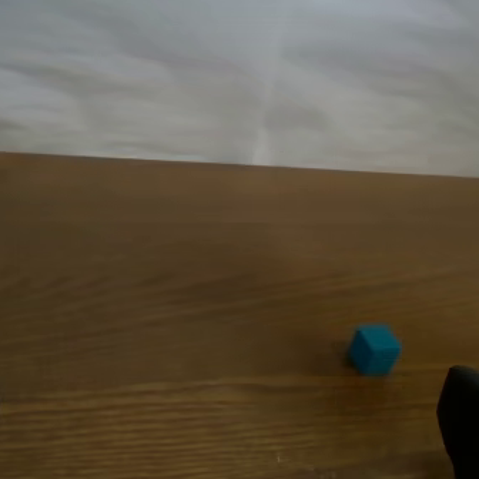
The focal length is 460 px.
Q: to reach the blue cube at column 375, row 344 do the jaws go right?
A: Yes
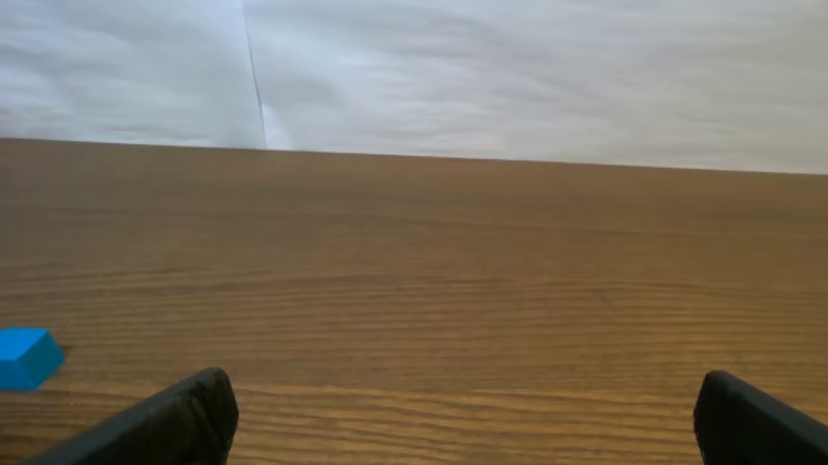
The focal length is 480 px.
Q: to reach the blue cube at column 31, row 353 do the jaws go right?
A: No
